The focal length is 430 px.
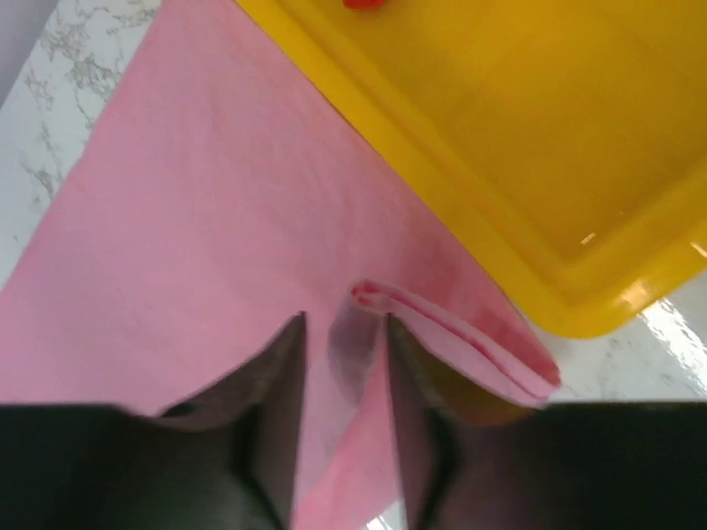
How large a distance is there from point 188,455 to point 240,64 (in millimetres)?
264

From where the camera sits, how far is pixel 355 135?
0.234 metres

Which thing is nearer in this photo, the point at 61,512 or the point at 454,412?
the point at 61,512

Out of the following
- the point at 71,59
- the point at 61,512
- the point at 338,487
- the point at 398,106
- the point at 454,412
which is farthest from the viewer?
the point at 71,59

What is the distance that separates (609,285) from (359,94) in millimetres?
111

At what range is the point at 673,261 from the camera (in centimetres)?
12.9

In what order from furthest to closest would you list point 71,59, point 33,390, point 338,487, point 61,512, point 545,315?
point 33,390 → point 71,59 → point 338,487 → point 545,315 → point 61,512

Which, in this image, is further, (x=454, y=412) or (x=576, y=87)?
(x=576, y=87)

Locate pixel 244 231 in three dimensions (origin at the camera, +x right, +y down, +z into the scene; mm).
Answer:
(-67, -22, 273)

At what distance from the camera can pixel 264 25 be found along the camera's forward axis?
0.587 feet

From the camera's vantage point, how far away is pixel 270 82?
25.3cm

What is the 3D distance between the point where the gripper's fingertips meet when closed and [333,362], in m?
0.109

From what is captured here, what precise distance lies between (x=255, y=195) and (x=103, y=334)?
0.621ft

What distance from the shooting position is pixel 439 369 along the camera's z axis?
97 millimetres

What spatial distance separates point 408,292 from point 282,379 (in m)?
0.139

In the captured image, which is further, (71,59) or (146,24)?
(71,59)

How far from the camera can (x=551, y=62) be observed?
18.9cm

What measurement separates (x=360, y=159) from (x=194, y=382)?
0.645 ft

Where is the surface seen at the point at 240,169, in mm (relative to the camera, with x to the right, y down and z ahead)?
(-69, -60, 269)

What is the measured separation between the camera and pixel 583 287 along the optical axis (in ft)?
0.508

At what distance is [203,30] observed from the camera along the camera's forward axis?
27.1 cm

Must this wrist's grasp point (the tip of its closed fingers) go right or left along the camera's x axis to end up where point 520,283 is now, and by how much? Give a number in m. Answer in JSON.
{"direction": "right", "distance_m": 0.060}

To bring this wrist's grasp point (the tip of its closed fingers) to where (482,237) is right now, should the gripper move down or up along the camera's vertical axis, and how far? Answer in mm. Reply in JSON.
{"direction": "up", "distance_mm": 31}

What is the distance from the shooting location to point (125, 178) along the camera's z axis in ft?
1.034

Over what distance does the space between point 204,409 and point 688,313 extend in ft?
0.648

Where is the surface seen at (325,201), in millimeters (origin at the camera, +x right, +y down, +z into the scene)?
(-15, -37, 246)

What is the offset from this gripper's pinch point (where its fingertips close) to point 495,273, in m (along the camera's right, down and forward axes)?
(0.052, -0.018, 0.002)
